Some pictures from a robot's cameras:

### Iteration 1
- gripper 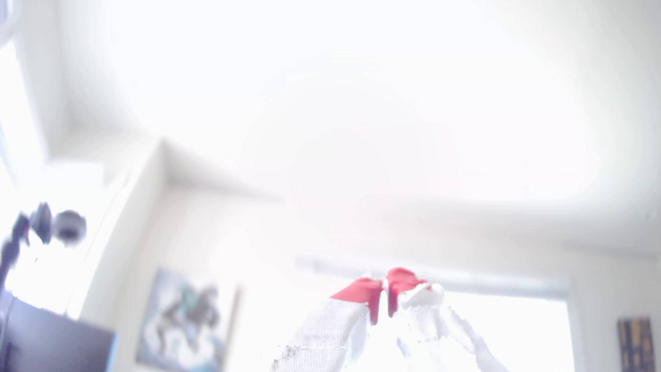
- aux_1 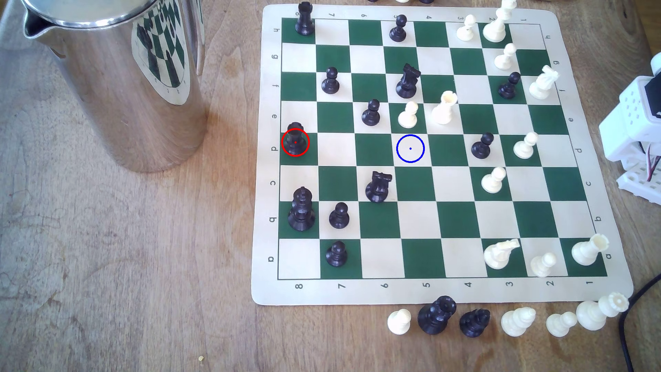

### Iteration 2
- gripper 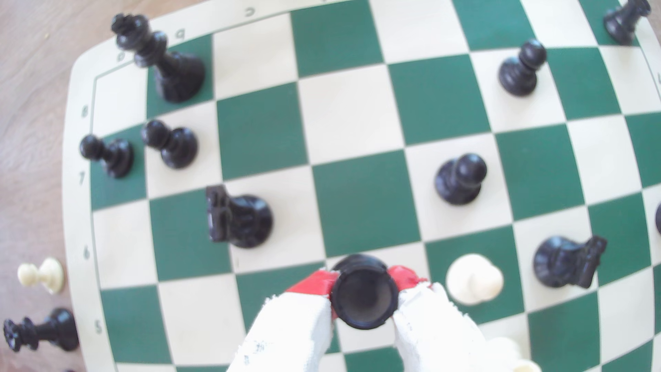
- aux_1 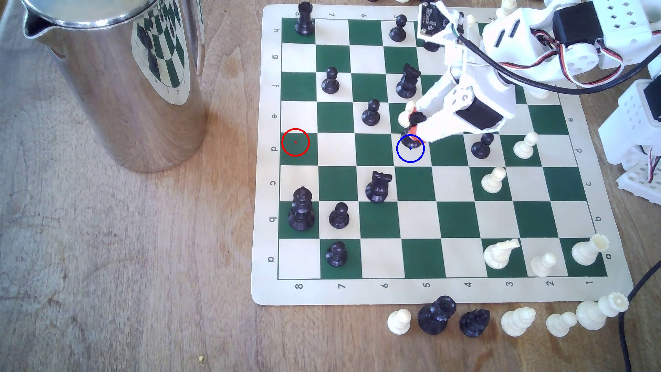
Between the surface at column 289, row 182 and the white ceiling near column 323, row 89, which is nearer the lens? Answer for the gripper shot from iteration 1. the white ceiling near column 323, row 89
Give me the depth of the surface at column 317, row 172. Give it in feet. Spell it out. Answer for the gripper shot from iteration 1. four feet
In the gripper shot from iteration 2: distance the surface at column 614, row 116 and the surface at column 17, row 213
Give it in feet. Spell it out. one foot
